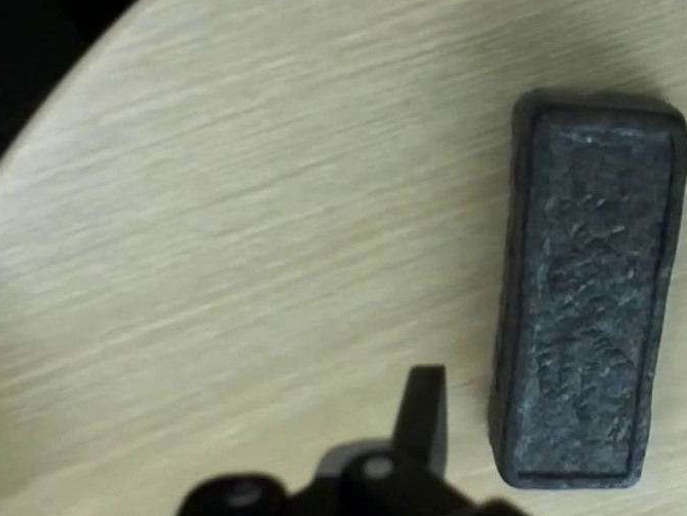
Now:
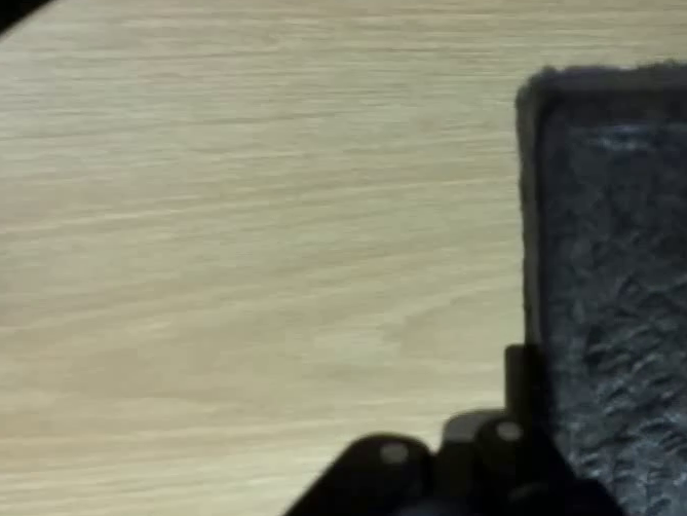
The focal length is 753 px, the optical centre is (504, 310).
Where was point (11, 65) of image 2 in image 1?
[13, 196]
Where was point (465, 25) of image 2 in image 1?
[462, 9]
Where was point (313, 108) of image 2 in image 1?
[320, 155]
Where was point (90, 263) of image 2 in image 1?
[144, 380]
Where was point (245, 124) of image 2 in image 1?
[254, 193]
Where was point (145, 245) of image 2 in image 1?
[191, 349]
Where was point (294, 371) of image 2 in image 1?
hidden
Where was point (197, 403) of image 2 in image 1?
hidden
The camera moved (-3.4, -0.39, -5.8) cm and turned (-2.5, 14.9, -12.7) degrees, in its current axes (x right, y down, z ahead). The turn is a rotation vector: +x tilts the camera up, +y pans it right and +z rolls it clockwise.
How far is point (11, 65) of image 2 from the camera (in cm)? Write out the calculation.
Match in image 1: (13, 196)
Lens distortion: small
With the camera's turn undone = (13, 196) rotated by (2.5, -14.9, 12.7) degrees = (-284, -28)
Parallax in x = -284 - 11 = -295 px
Pixels from centre = -284 - 504 = -788 px
Depth = (focal length · move right - pixels from centre · move ahead) / parallax = (753 · (-3.4) - (-788) · (-5.8)) / (-295) = (-2560.2 - 4570.4) / (-295) = -7130.6 / (-295) = 24.2 cm
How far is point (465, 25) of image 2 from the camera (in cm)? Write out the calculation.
Match in image 1: (462, 9)
Lens distortion: small
With the camera's turn undone = (462, 9) rotated by (2.5, -14.9, 12.7) degrees = (334, -67)
Parallax in x = 334 - 465 = -131 px
Pixels from centre = 334 - 504 = -170 px
Depth = (focal length · move right - pixels from centre · move ahead) / parallax = (753 · (-3.4) - (-170) · (-5.8)) / (-131) = (-2560.2 - 986) / (-131) = -3546.2 / (-131) = 27.1 cm
